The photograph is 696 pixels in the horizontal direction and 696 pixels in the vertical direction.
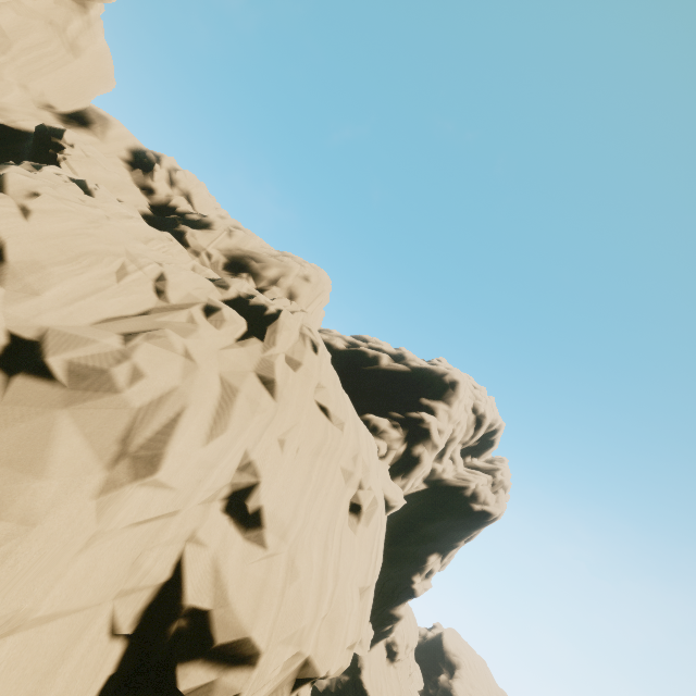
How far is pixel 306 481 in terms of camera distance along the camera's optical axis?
37.2 feet

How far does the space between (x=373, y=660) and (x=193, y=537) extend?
1820 inches

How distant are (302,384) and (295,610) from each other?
6.60 meters

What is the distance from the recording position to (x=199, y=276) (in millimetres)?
15781

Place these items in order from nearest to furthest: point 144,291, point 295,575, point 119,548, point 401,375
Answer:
1. point 119,548
2. point 295,575
3. point 144,291
4. point 401,375

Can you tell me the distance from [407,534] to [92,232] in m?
36.5

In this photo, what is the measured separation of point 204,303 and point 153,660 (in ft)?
34.1

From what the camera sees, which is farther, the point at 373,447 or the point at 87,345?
the point at 373,447

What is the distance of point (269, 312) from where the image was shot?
15.2m

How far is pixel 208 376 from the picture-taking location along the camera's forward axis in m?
9.71

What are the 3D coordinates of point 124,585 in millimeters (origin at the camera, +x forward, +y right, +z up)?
(7219, -4636, -4929)

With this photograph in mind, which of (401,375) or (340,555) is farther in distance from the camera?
(401,375)

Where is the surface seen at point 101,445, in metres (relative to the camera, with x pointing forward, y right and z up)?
(6.89, -4.88, -1.93)

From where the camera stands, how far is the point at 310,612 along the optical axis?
9852mm

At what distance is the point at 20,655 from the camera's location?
5613mm

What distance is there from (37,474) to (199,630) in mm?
5257

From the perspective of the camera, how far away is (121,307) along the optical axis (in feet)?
35.2

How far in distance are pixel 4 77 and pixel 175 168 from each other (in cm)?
1017

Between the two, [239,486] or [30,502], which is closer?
[30,502]

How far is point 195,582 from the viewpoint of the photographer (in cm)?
820

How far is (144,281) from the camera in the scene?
485 inches

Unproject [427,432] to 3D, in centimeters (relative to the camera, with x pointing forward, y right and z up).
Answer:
(3031, 696, -734)

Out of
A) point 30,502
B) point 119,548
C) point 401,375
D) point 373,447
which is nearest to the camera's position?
point 30,502
